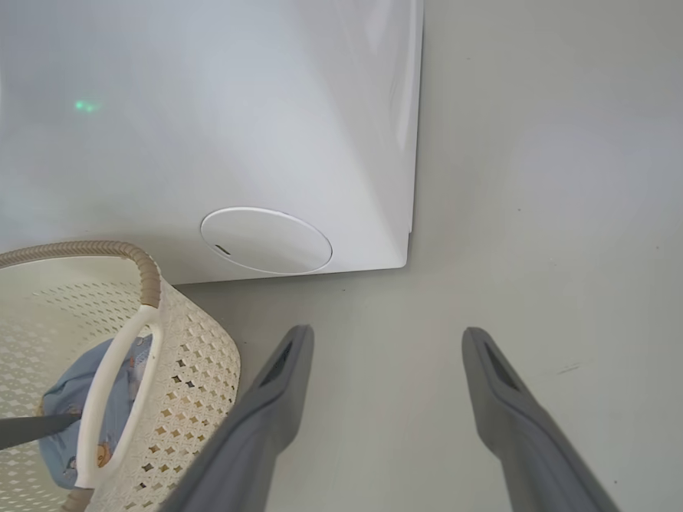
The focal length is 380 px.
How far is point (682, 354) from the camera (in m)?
0.268
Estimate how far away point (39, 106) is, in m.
0.197
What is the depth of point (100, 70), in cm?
17.6
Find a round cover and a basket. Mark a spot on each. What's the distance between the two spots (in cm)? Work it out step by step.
Round cover: at (266, 241), depth ≈ 32.2 cm
Basket: at (192, 359), depth ≈ 28.4 cm
Offset in the image plane ≈ 10.4 cm
Depth offset = 32.2 - 28.4 = 3.8 cm
Straight-line distance = sqrt(offset in the image plane^2 + depth offset^2) = sqrt(10.4^2 + 3.8^2) = 11.1 cm
